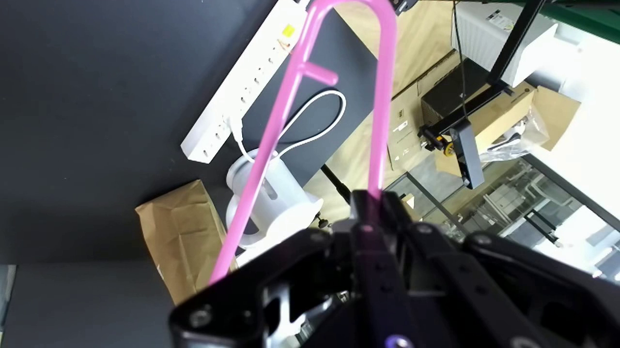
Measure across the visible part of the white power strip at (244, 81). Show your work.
Physical size ≈ 6.2 cm
Edges: (230, 71), (260, 92)
Size in pixels = √((260 − 230)² + (92 − 71)²) = 37 px
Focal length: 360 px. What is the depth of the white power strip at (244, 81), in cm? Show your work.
Distance from the camera = focal length × physical size / size in pixels = 360 × 6.2 / 37 = 60.3 cm
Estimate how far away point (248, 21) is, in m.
0.56
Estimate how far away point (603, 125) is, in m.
2.32
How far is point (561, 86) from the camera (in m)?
2.34
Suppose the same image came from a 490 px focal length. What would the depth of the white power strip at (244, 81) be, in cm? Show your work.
Distance from the camera = focal length × physical size / size in pixels = 490 × 6.2 / 37 = 82.1 cm
